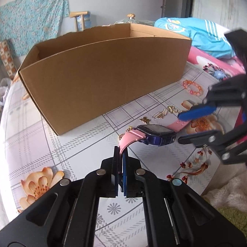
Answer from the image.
[request] Find the distance between the brown cardboard box near (100, 80) and the camera.
(a) 0.137 m
(b) 0.261 m
[reply] (a) 0.137 m
[request] Find the distance between the flowered worktop near (30, 144) and the camera.
(a) 0.212 m
(b) 0.149 m
[reply] (b) 0.149 m
[request] Depth estimate for the surface at (50, 97), please.
(a) 0.111 m
(b) 0.075 m
[reply] (a) 0.111 m
[request] Of the surface at (81, 136) and the surface at (193, 84), which lies nearer to the camera?
(a) the surface at (81, 136)
(b) the surface at (193, 84)
[reply] (a) the surface at (81, 136)
[request] Work out how far the surface at (37, 143) is from the camera's viewpoint.
(a) 0.248 m
(b) 0.152 m
(c) 0.094 m
[reply] (b) 0.152 m
[request] Which lies at the greater depth: the surface at (86, 80) or the surface at (97, 149)?
(a) the surface at (86, 80)
(b) the surface at (97, 149)
[reply] (b) the surface at (97, 149)
[request] What's the depth to the surface at (24, 95)?
(a) 0.343 m
(b) 0.157 m
(c) 0.106 m
(d) 0.232 m
[reply] (d) 0.232 m
